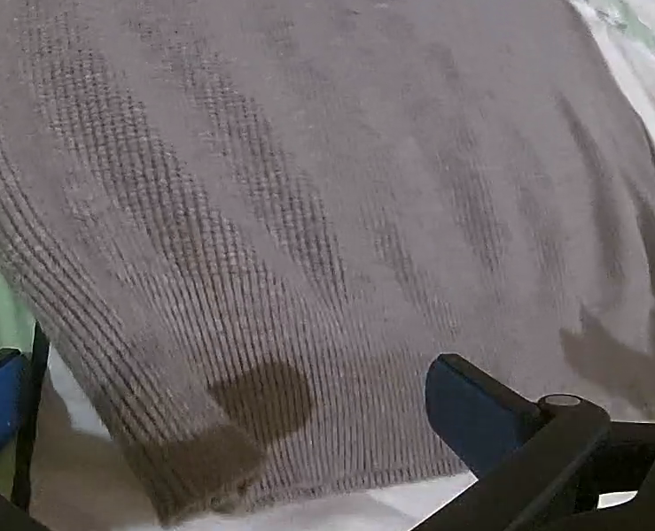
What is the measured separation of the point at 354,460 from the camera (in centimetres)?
16.5

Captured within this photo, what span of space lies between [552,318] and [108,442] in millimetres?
176

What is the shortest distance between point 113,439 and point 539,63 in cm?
31.6

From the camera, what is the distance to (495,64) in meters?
0.316

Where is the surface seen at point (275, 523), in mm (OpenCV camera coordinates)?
(-11, 62, 148)

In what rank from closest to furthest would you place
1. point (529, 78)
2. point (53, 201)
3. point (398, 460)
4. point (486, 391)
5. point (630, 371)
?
point (486, 391)
point (53, 201)
point (398, 460)
point (630, 371)
point (529, 78)

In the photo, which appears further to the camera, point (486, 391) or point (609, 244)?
point (609, 244)

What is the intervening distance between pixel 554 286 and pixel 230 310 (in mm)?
150

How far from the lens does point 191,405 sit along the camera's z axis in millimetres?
138

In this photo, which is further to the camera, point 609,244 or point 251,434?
point 609,244

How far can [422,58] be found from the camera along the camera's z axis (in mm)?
274

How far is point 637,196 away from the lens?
335 mm

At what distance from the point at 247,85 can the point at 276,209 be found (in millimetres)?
44

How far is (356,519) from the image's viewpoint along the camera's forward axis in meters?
0.162

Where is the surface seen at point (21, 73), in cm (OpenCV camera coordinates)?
(-7.8, -5.0, 15.2)

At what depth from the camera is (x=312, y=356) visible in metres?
0.170

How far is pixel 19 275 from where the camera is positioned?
0.129 metres

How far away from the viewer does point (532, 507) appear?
2.92 inches

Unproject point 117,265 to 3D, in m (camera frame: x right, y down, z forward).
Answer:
(-0.048, 0.000, 0.145)

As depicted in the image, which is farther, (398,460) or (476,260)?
(476,260)

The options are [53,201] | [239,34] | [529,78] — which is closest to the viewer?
[53,201]

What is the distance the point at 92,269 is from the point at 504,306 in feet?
0.484
